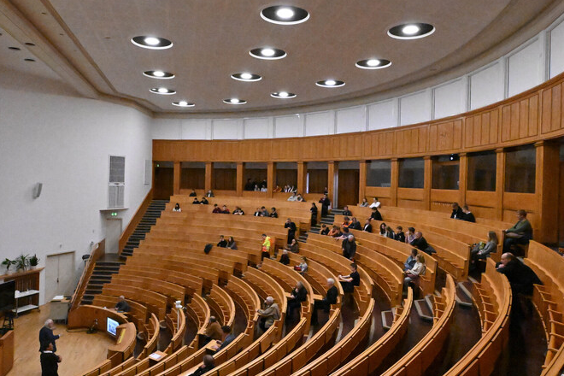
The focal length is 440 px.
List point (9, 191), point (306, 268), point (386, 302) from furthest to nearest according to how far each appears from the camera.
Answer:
point (9, 191), point (306, 268), point (386, 302)

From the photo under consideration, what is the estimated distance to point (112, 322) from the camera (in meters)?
11.0

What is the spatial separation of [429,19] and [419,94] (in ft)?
17.0

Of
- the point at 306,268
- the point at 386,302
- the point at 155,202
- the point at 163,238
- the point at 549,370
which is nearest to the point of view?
the point at 549,370

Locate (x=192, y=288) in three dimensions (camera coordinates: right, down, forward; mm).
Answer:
(-2362, 2629, 11513)

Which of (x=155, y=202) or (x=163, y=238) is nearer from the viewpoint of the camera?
(x=163, y=238)

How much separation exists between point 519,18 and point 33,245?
43.6 ft

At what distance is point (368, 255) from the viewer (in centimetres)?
930

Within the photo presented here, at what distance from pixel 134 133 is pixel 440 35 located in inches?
469

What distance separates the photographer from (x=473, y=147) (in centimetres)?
1033

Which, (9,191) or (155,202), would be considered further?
(155,202)

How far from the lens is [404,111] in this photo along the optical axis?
1360 centimetres

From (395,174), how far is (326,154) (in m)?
3.23

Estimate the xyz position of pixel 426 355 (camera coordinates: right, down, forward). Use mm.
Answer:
(1216, 1409, 3742)

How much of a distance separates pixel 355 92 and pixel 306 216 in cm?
441

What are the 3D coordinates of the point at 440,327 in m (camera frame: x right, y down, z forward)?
(1.45, 1.28, 4.08)

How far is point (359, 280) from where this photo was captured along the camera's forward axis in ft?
25.1

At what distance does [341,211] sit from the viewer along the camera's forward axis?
52.2ft

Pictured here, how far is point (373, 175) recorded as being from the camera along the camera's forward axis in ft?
53.4

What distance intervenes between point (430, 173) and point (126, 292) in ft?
30.8

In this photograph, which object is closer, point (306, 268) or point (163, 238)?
point (306, 268)

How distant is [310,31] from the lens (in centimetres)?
874

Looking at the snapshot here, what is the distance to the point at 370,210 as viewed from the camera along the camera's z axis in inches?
514
